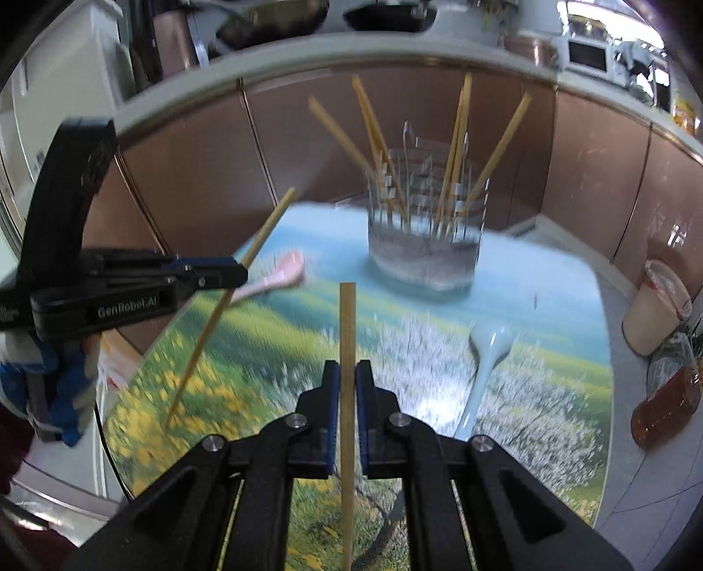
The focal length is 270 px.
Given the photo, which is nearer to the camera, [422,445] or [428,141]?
[422,445]

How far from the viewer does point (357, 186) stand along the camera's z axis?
589 millimetres

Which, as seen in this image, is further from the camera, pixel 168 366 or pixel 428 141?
pixel 428 141

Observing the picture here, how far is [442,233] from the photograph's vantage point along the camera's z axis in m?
0.284

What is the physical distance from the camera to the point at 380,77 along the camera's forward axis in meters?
0.430

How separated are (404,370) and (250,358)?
7.07 inches

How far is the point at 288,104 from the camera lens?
16.06 inches

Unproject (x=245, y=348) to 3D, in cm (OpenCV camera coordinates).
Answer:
(-12.8, 6.5, 31.7)

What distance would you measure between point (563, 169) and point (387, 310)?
1.150 meters

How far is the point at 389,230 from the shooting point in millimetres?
318

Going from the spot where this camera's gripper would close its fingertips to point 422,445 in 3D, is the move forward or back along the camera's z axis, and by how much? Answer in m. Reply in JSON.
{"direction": "back", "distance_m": 0.065}

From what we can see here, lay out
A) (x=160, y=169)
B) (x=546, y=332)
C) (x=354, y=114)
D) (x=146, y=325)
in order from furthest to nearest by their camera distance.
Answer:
(x=146, y=325), (x=354, y=114), (x=160, y=169), (x=546, y=332)

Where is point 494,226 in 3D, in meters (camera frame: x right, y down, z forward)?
(0.576, -0.273, 0.922)

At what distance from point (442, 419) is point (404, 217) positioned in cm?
22.5

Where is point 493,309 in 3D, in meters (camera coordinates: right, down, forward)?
(0.179, 0.017, 0.297)

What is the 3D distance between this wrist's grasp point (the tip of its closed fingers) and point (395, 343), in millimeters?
172

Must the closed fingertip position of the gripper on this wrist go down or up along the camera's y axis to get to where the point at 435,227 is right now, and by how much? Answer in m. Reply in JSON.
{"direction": "up", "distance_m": 0.114}

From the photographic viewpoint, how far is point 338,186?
22.50 inches

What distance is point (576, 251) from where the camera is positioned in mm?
909

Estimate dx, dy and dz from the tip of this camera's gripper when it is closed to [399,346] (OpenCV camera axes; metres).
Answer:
(0.055, 0.019, 0.159)

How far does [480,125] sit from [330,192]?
1.643ft

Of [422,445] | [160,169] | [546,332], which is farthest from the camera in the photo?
[160,169]

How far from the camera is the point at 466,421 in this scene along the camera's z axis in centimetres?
21.5

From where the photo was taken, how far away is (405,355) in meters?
0.279

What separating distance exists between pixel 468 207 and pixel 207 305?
15.33 inches

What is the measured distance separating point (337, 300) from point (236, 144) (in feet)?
1.168

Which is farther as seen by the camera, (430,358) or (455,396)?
(430,358)
